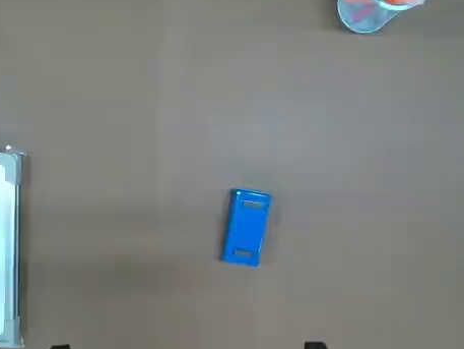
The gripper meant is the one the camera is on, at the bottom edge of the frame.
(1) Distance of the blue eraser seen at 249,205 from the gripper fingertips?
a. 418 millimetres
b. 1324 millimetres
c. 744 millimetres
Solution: a
